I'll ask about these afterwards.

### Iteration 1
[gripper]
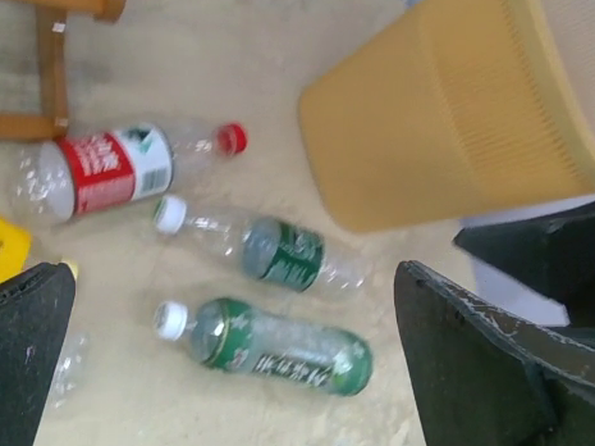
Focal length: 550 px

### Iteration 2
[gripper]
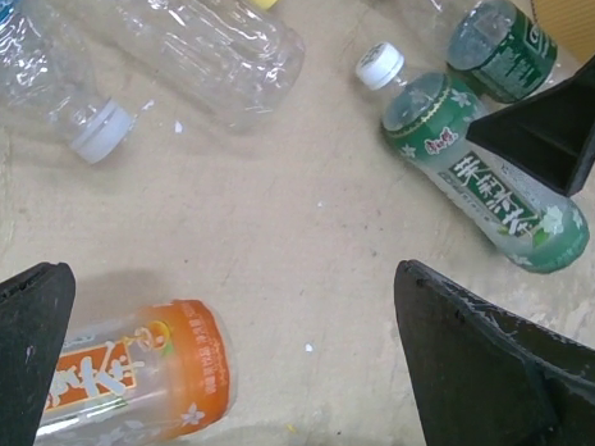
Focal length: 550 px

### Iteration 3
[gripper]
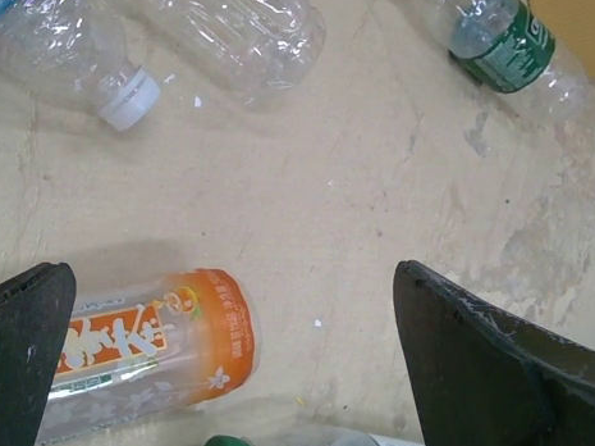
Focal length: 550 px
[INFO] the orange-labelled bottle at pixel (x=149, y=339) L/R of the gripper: Left.
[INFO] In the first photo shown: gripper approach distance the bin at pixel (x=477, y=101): 27.6 centimeters.
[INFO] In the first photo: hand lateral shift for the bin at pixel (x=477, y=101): 19.1 centimeters to the right.
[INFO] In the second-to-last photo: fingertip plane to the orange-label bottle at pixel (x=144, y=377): 1.6 centimeters.
